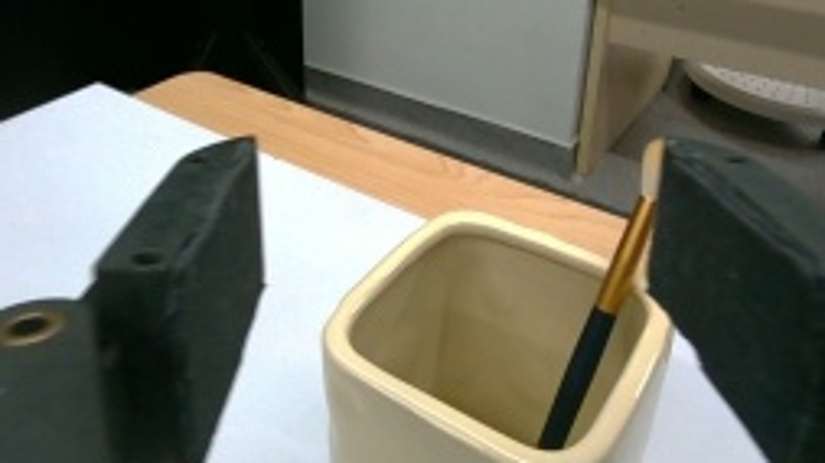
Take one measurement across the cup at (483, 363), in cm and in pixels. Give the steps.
True size: about 8.9 cm
Endpoints: (324, 376), (668, 349)
Size in the image = sqrt((668 - 324)^2 + (376 - 349)^2) = 345 px
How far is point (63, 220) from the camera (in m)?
0.42
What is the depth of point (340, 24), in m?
1.82
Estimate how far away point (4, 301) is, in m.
0.36
